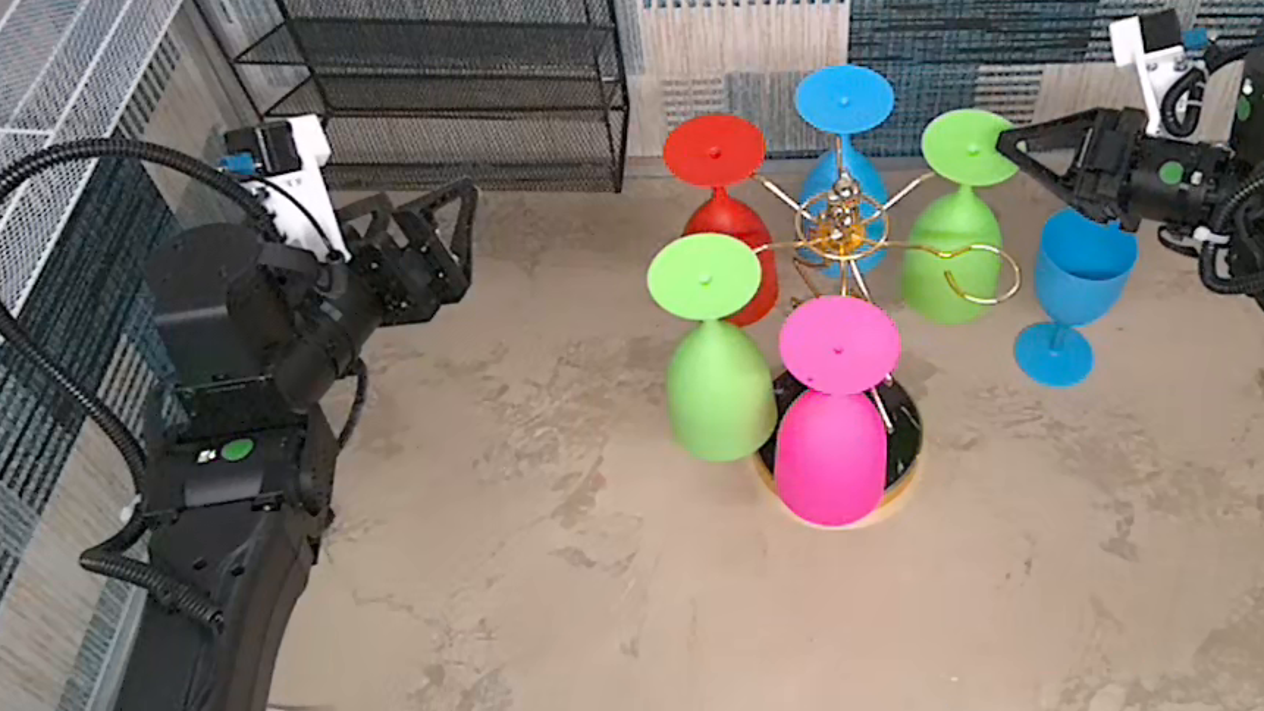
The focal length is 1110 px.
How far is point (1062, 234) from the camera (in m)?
0.96
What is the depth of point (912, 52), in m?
1.17
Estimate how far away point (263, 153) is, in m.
0.63
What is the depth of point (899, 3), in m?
1.11
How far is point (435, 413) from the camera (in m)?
1.05
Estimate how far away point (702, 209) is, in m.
0.87
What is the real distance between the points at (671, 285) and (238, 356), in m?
0.27
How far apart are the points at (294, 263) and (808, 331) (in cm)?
32.4
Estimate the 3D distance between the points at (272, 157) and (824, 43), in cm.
64.1
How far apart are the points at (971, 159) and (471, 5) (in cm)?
56.7
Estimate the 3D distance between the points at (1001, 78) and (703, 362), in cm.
57.0
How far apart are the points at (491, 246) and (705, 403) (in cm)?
44.1
